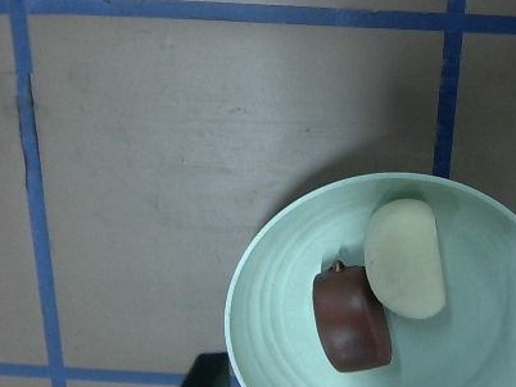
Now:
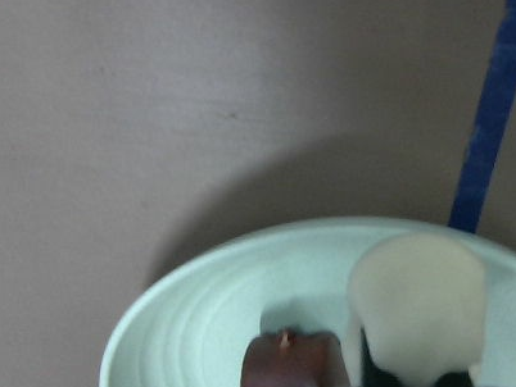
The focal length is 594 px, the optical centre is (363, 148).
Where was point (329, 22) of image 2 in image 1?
[356, 73]
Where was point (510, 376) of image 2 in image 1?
[484, 299]
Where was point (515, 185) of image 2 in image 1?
[464, 158]
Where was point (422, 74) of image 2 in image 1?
[406, 97]
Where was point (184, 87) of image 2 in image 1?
[282, 115]
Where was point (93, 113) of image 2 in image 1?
[231, 135]
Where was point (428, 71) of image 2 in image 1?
[408, 95]
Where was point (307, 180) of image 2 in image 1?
[348, 166]
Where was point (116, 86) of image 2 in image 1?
[246, 118]
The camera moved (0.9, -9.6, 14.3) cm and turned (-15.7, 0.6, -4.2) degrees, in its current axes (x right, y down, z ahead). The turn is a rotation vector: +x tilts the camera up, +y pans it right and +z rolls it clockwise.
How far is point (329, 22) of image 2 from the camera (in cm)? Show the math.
Same point in image 1: (356, 73)
Lens distortion: small
With the camera's turn undone = (356, 73) rotated by (15.7, -0.6, 4.2) degrees = (361, -103)
Parallax in y = -103 - 22 = -125 px
Pixels from centre = -103 - 148 = -251 px
Depth = (focal length * move down - pixels from centre * move ahead) / parallax = (594 * (-9.6) - (-251) * 14.3) / (-125) = (-5702.4 - (-3589.3)) / (-125) = -2113.1 / (-125) = 16.9 cm
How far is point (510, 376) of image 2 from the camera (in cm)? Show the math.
Same point in image 1: (484, 299)
Lens distortion: small
With the camera's turn undone = (484, 299) rotated by (15.7, -0.6, 4.2) degrees = (469, 141)
Parallax in y = 141 - 376 = -235 px
Pixels from centre = 141 - 148 = -7 px
Depth = (focal length * move down - pixels from centre * move ahead) / parallax = (594 * (-9.6) - (-7) * 14.3) / (-235) = (-5702.4 - (-100.1)) / (-235) = -5602.3 / (-235) = 23.8 cm
